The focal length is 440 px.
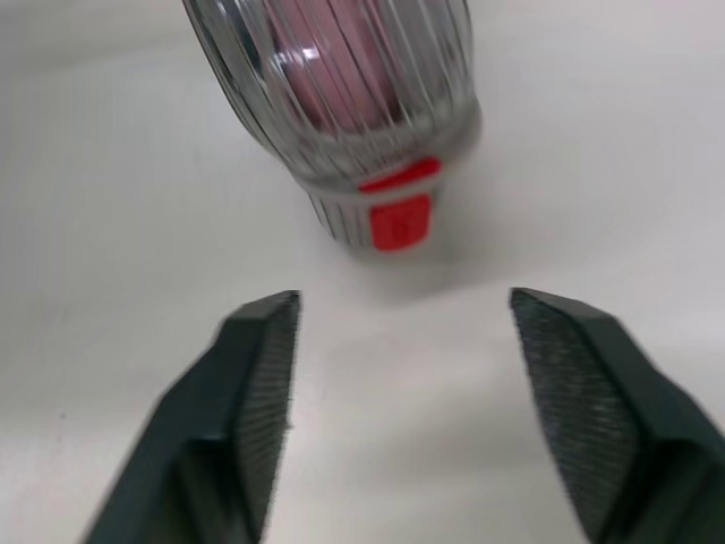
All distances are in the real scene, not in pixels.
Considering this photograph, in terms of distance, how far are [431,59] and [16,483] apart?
18.7 cm

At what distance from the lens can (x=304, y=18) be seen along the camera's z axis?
93mm

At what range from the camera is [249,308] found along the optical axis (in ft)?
0.286

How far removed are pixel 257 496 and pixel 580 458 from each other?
5.2 centimetres

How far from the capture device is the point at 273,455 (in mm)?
75

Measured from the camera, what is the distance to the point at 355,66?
9.6 cm

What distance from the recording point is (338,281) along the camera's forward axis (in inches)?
6.37

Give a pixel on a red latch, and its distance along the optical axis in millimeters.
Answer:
[397,219], 127 millimeters

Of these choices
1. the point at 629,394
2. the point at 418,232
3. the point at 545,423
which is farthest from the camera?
the point at 418,232

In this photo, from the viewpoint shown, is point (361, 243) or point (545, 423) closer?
point (545, 423)

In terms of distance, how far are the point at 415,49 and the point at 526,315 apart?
0.209 feet

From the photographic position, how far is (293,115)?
0.336 ft

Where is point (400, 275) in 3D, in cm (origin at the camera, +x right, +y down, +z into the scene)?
(1.3, 0.1, 15.9)

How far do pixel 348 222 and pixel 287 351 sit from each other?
0.056 m

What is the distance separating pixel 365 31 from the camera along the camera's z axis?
0.093 m

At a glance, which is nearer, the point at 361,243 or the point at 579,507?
the point at 579,507

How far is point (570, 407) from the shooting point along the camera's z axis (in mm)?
74

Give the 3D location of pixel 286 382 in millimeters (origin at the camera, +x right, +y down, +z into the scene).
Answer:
(-15, 21, 86)
